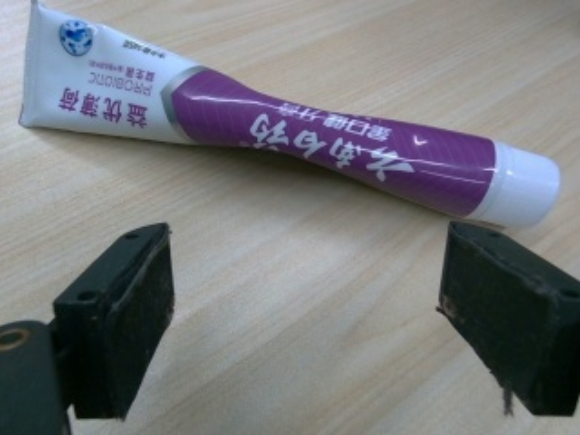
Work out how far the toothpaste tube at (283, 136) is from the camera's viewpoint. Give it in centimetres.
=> Somewhere near 13.1 cm.
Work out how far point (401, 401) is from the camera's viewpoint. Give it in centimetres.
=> Somewhere near 11.8 cm.
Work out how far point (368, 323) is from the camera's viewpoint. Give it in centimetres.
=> Somewhere near 12.9 cm.
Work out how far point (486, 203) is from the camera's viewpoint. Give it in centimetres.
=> Somewhere near 13.5 cm.
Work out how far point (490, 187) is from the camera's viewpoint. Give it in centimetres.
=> Somewhere near 13.2 cm.
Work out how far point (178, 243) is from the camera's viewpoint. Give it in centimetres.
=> Somewhere near 13.5 cm.
